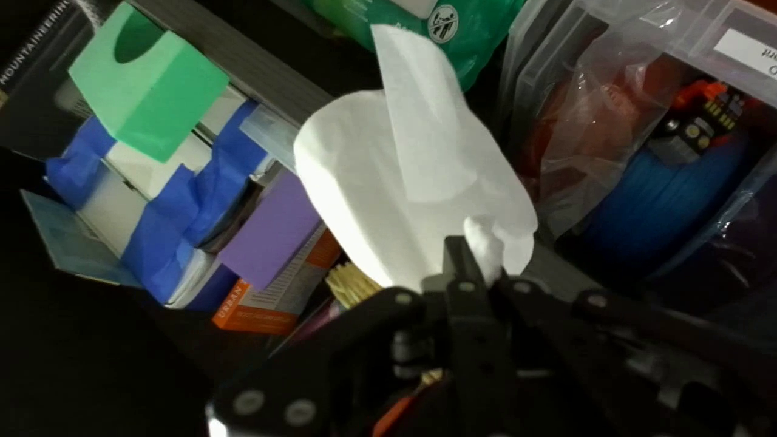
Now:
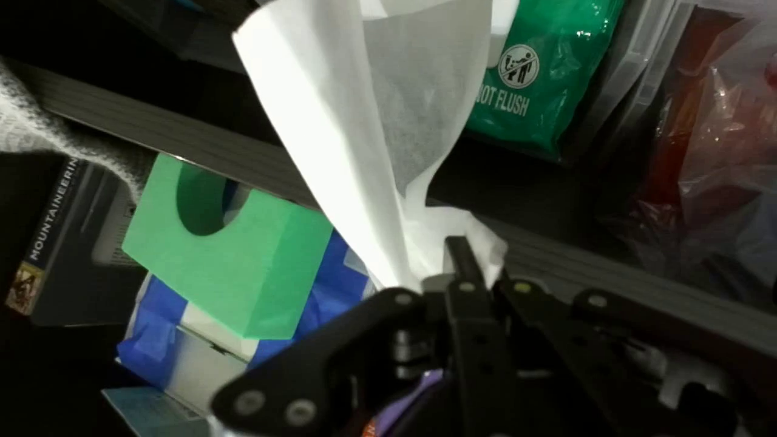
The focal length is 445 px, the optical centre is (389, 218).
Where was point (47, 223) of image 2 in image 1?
[22, 55]
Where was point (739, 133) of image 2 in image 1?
[594, 127]
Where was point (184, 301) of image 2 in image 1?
[113, 140]
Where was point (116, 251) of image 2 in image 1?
[78, 102]
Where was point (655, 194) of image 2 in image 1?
[526, 168]
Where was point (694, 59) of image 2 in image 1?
[574, 57]
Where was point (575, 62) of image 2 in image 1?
[485, 31]
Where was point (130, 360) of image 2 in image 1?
[55, 179]
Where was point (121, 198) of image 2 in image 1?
hidden
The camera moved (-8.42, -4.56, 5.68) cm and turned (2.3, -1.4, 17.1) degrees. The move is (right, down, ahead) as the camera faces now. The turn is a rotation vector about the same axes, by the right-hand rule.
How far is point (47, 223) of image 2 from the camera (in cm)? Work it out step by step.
In image 1: (22, 55)
Lens distortion: small
Without the rotation = (22, 55) rotated by (-2.3, 1.4, -17.1) degrees = (15, 187)
Disparity in y = 187 − 223 = -36 px
Pixels from centre = 187 − 218 = -31 px
Depth = (focal length × move down − pixels from centre × move ahead) ÷ disparity = (445 × (-4.56) − (-31) × 5.68) ÷ (-36) = (-2029.2 − (-176.08)) ÷ (-36) = -1853.12 ÷ (-36) = 51.5 cm
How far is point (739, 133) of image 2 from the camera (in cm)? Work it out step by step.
In image 1: (594, 127)
Lens distortion: small
Without the rotation = (594, 127) rotated by (-2.3, 1.4, -17.1) degrees = (572, 87)
Disparity in x = 572 − 739 = -167 px
Pixels from centre = 572 − 389 = 183 px
Depth = (focal length × move right − pixels from centre × move ahead) ÷ disparity = (445 × (-8.42) − 183 × 5.68) ÷ (-167) = (-3746.9 − 1039.44) ÷ (-167) = -4786.34 ÷ (-167) = 28.7 cm
